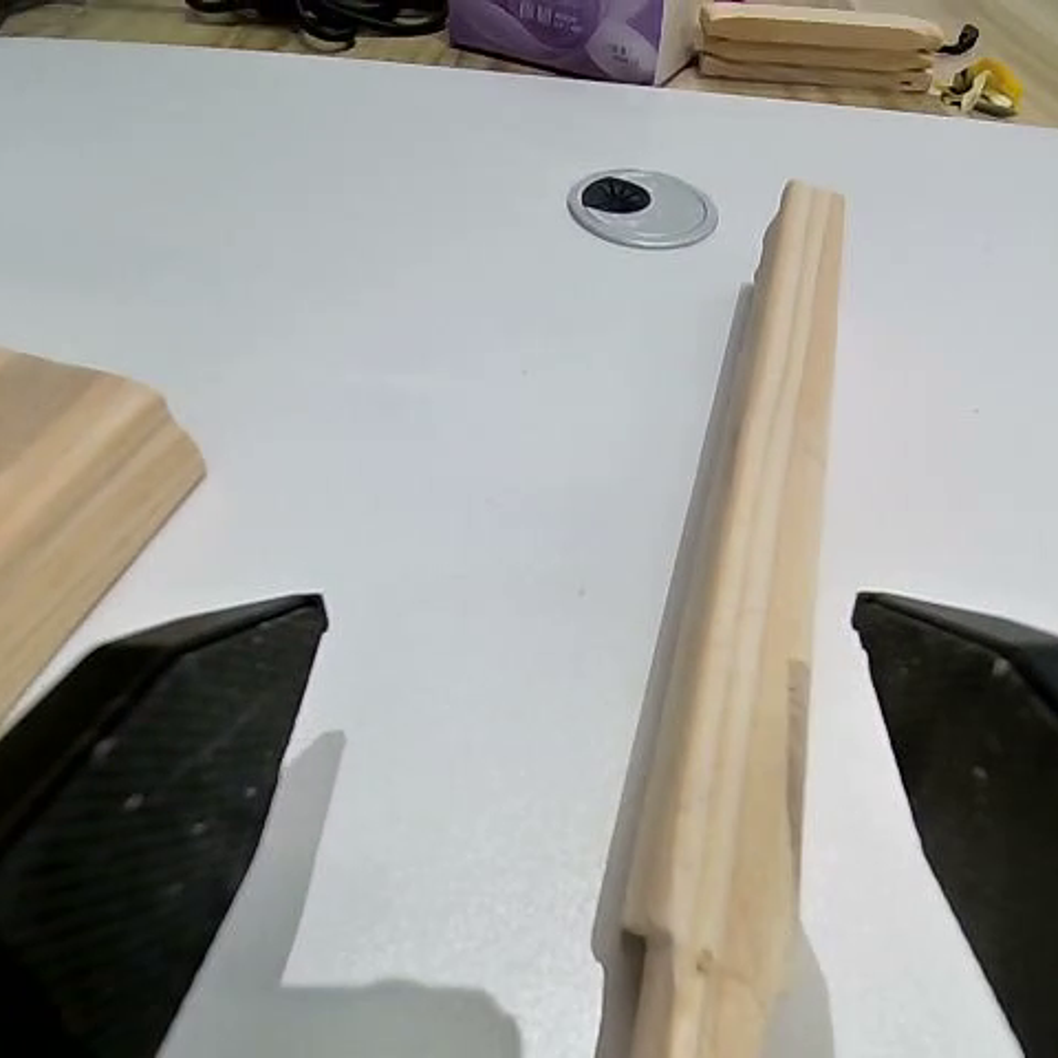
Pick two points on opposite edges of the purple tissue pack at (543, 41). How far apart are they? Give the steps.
True span ~ 13.0 cm
Edges: (452, 41), (693, 41)
Apparent span = 693 - 452 = 241 px
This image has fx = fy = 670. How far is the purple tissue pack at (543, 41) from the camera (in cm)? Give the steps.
Depth = focal length * true span / apparent span = 670 * 13.0 / 241 = 36.1 cm
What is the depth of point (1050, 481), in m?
0.197
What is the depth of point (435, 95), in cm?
31.8
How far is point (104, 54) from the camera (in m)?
0.317
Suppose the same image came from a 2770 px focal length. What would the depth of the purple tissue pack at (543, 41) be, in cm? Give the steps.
Depth = focal length * true span / apparent span = 2770 * 13.0 / 241 = 149.4 cm
